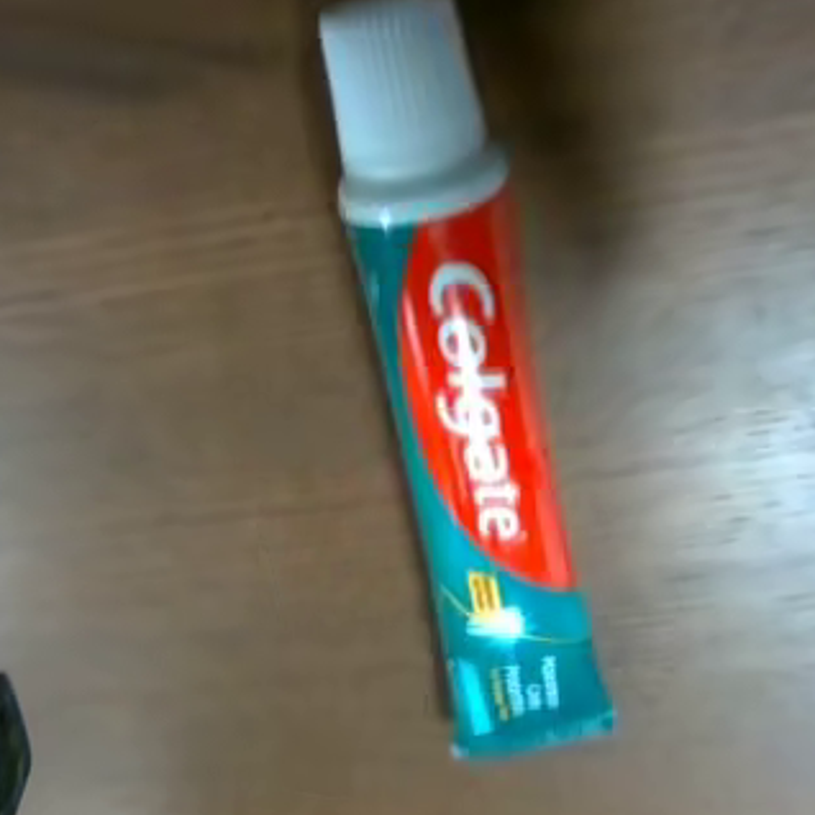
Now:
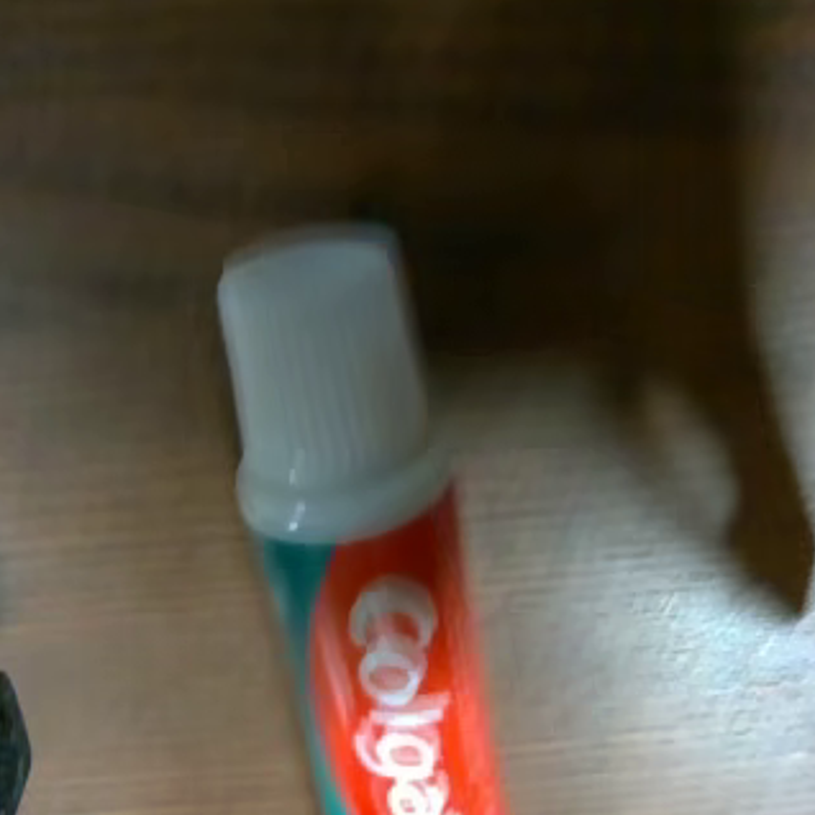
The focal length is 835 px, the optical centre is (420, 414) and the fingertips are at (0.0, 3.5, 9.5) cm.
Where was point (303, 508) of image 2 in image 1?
[390, 205]
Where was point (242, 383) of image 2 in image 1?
[339, 105]
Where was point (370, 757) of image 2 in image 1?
[448, 416]
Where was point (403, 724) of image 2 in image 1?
[475, 387]
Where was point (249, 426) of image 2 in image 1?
[346, 140]
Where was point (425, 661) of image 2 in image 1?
[489, 337]
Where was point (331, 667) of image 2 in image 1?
[415, 334]
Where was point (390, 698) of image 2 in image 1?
[464, 362]
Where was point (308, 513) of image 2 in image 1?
[394, 207]
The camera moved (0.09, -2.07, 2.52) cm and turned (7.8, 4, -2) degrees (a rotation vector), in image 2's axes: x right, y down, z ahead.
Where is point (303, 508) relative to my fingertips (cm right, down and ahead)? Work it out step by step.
Same point in image 1: (390, 205)
Lens distortion: small
With the camera's turn undone = (390, 205) rotated by (-7.8, -4, 2) degrees = (338, 320)
Parallax in y = 320 − 508 = -188 px
Pixels from centre = 320 − 414 = -94 px
Depth = (focal length × move down − pixels from centre × move ahead) ÷ parallax = (835 × (-2.07) − (-94) × 2.52) ÷ (-188) = (-1728.45 − (-236.88)) ÷ (-188) = -1491.57 ÷ (-188) = 7.9 cm
Right of the camera = (x − centre x) × depth ÷ focal length = (303 − 420) × 7.9 ÷ 835 = -1.1 cm
Down from the camera = (y − centre y) × depth ÷ focal length = (508 − 414) × 7.9 ÷ 835 = 0.9 cm
From the fingertips = (right, down, depth) − fingertips = (-1.1, 0.9, 7.9) − (0.0, 3.5, 9.5) = (-1.1, -2.6, -1.6) cm
Between the fingers? no
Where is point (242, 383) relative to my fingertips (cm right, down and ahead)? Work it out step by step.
Same point in image 1: (339, 105)
Lens distortion: small
With the camera's turn undone = (339, 105) rotated by (-7.8, -4, 2) degrees = (293, 223)
Parallax in y = 223 − 383 = -160 px
Pixels from centre = 223 − 414 = -191 px
Depth = (focal length × move down − pixels from centre × move ahead) ÷ parallax = (835 × (-2.07) − (-191) × 2.52) ÷ (-160) = (-1728.45 − (-481.32)) ÷ (-160) = -1247.13 ÷ (-160) = 7.8 cm
Right of the camera = (x − centre x) × depth ÷ focal length = (242 − 420) × 7.8 ÷ 835 = -1.7 cm
Down from the camera = (y − centre y) × depth ÷ focal length = (383 − 414) × 7.8 ÷ 835 = -0.3 cm
From the fingertips = (right, down, depth) − fingertips = (-1.7, -0.3, 7.8) − (0.0, 3.5, 9.5) = (-1.7, -3.8, -1.7) cm
Between the fingers? no
